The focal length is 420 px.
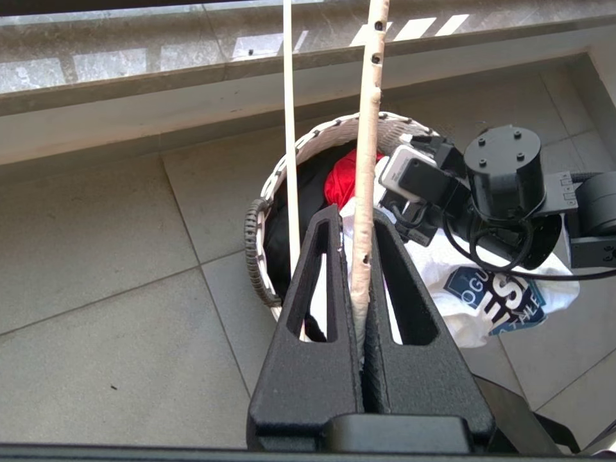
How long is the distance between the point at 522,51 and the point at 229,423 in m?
1.111

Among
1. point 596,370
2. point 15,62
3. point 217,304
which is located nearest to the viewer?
point 15,62

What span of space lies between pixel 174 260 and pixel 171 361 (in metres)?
0.181

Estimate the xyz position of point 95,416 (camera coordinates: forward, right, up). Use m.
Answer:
(0.675, -0.348, -0.303)

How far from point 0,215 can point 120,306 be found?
9.56 inches

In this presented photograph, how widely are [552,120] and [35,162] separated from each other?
4.523ft

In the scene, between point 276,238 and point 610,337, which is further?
point 610,337

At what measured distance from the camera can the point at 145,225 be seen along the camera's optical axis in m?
0.776

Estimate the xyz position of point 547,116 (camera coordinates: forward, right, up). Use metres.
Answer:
(1.286, 0.747, 0.357)

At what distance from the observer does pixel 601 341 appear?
1.122 metres

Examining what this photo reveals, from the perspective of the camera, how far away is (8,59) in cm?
49.6

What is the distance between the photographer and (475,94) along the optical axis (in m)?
1.186

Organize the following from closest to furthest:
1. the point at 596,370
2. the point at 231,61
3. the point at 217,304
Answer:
1. the point at 231,61
2. the point at 217,304
3. the point at 596,370

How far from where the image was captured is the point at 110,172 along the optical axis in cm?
77.1

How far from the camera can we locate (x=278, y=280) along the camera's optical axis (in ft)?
1.841

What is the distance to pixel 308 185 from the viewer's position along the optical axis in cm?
59.7

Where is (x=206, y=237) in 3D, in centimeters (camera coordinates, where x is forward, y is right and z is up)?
(81.3, -19.7, -1.3)

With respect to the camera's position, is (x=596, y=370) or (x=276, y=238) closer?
(x=276, y=238)

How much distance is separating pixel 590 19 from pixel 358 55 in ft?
2.285

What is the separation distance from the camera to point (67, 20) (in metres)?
0.530

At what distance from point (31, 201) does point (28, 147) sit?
11.5 cm

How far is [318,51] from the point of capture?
67.1cm

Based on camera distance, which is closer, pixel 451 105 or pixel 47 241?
pixel 47 241
